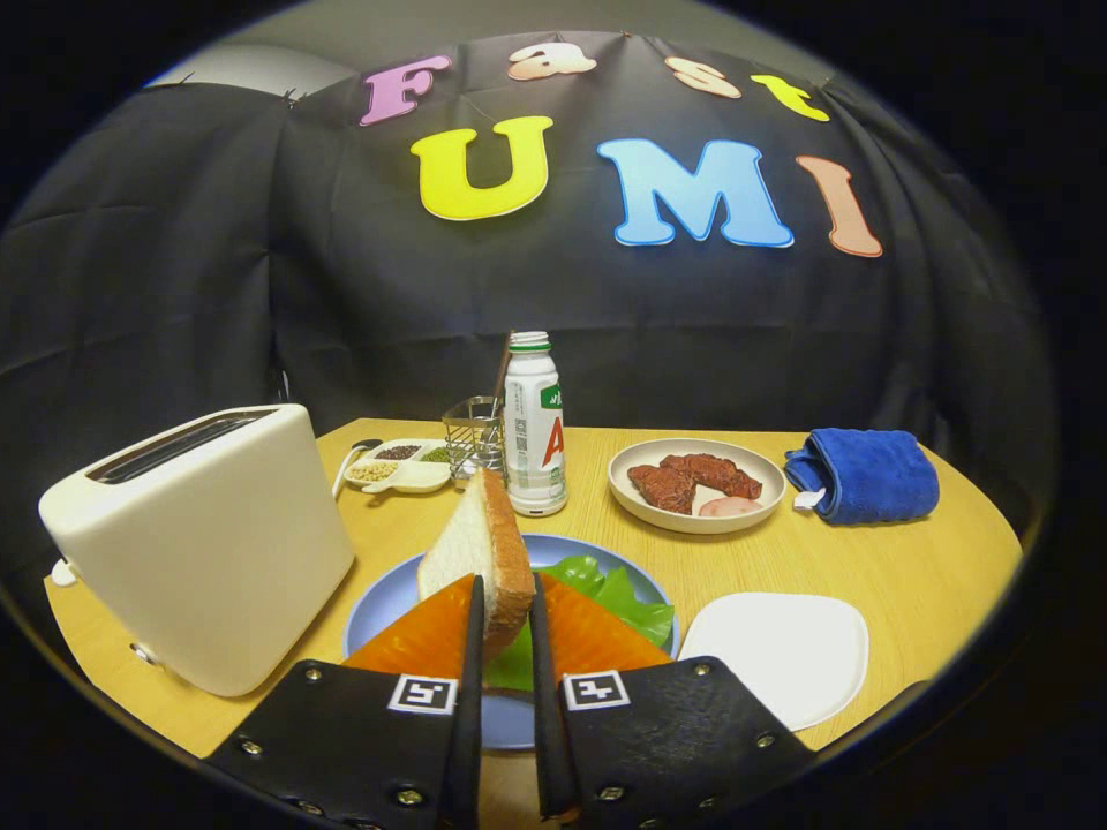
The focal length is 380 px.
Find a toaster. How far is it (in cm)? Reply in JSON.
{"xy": [213, 542], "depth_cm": 14.3}
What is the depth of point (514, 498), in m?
0.397
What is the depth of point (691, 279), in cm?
58.3
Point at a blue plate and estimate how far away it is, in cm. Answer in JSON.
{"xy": [381, 611], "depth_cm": 21.3}
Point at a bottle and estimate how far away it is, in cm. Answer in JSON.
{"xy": [534, 427], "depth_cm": 36.0}
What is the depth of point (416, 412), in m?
0.825
